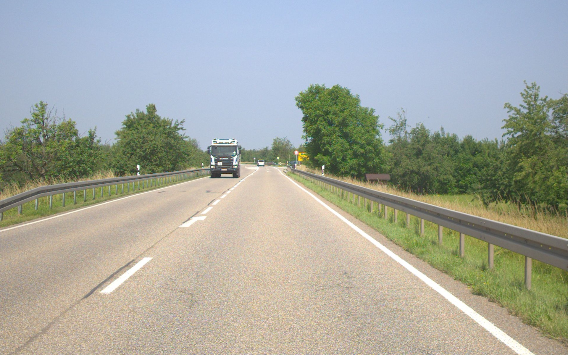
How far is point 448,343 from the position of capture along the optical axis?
855 cm

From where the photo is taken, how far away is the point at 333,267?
1439 cm

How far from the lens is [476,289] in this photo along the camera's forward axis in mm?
11974

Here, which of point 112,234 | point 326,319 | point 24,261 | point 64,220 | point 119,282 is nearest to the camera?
point 326,319

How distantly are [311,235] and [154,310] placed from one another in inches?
400

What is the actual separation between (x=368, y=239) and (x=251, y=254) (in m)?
3.88

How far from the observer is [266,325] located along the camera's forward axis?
933cm

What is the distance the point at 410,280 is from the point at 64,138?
43344 mm

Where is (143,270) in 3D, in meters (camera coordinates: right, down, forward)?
(-1.88, 1.30, 13.66)

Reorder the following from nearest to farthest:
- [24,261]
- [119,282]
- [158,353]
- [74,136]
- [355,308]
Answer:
[158,353] < [355,308] < [119,282] < [24,261] < [74,136]

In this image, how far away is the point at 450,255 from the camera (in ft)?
50.6

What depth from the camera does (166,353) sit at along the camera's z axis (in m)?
7.98

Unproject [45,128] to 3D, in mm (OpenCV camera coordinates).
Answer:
(-12309, -2325, 52662)

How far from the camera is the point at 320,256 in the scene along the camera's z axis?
52.9 feet

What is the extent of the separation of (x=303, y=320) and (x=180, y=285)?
2941mm

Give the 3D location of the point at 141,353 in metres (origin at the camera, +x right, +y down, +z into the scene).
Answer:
(-1.10, 1.40, 7.96)

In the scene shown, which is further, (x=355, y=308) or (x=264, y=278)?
(x=264, y=278)

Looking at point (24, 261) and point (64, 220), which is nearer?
point (24, 261)

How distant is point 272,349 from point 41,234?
1353 centimetres

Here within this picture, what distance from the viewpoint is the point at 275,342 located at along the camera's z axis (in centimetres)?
845

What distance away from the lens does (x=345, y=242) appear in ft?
62.1

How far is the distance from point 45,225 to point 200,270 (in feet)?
34.5
